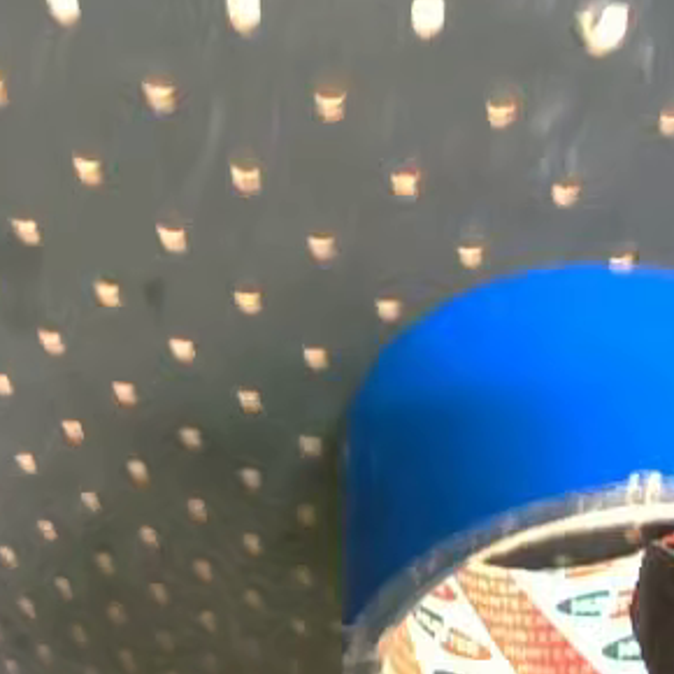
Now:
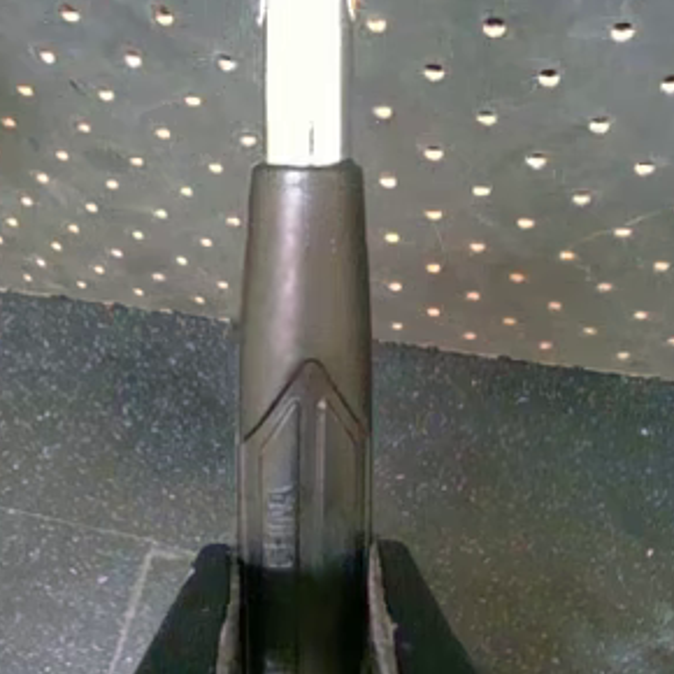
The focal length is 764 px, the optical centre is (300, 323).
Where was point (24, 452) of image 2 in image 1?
out of view
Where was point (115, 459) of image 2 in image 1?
out of view
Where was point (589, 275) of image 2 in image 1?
out of view
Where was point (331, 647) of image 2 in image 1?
moved
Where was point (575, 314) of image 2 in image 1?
out of view
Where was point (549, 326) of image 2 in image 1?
out of view
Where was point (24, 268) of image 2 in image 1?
out of view
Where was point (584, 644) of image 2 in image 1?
out of view
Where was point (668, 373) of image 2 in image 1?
out of view
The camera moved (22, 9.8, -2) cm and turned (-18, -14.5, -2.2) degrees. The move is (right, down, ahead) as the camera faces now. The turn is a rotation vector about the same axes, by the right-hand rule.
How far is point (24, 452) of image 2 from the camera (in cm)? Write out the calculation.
In image 1: out of view, so can't triangulate
Estimated depth ~ 29.5 cm
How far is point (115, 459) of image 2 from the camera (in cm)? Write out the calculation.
In image 1: out of view, so can't triangulate
Estimated depth ~ 28.7 cm
